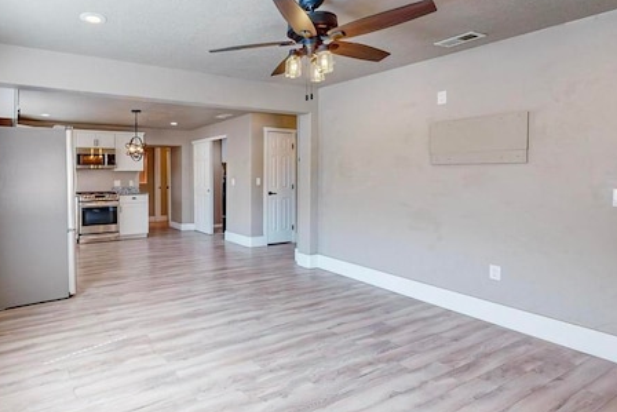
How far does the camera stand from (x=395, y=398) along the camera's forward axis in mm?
2587

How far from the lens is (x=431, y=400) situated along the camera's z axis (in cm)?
260

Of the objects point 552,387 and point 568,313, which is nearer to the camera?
point 552,387

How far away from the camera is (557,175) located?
137 inches

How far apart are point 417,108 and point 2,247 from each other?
4.41 m

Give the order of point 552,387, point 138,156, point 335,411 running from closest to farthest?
point 335,411
point 552,387
point 138,156

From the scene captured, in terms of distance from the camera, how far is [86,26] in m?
2.88

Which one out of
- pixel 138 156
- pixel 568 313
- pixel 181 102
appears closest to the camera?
pixel 568 313

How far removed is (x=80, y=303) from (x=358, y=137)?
363cm

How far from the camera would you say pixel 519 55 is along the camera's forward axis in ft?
11.8

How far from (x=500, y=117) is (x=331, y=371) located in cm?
261

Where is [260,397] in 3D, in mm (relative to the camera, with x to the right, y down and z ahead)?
(-298, 1131, 2496)

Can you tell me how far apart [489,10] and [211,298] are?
141 inches

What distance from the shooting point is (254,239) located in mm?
7372

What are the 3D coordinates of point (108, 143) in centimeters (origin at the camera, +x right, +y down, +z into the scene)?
(-428, -132, 811)

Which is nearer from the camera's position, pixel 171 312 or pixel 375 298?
pixel 171 312

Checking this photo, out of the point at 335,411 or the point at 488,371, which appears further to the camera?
the point at 488,371

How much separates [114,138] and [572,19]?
7.88 meters

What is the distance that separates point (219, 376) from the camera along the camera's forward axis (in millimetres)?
2699

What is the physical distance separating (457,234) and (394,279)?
0.95 m

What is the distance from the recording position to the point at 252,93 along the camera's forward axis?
4.83 meters

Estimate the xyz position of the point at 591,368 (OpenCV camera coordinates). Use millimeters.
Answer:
(1917, 1100, 3155)

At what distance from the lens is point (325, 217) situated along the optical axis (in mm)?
5655
